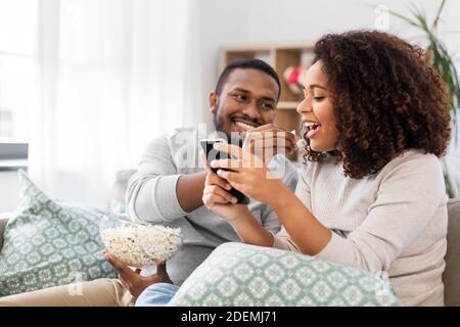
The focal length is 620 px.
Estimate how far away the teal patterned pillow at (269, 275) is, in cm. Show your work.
Endpoints: (167, 304), (400, 304)
True span ≈ 37.7 cm
Span in the image = 400 - 167 = 233 px
Distance from the camera = focal length · true span / span in the image = 620 · 37.7 / 233 = 100.3 cm
